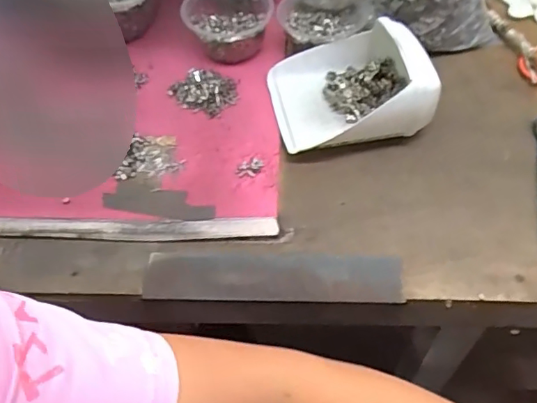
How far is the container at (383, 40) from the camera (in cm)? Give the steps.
Opposite edges: (279, 131), (433, 64)
Real size ≈ 19.7 cm
Size in the image = √((433 - 279)² + (131 - 64)²) = 168 px
Focal length ≈ 520 px
Distance from the camera = focal length · real size / size in the image = 520 · 19.7 / 168 = 61.0 cm
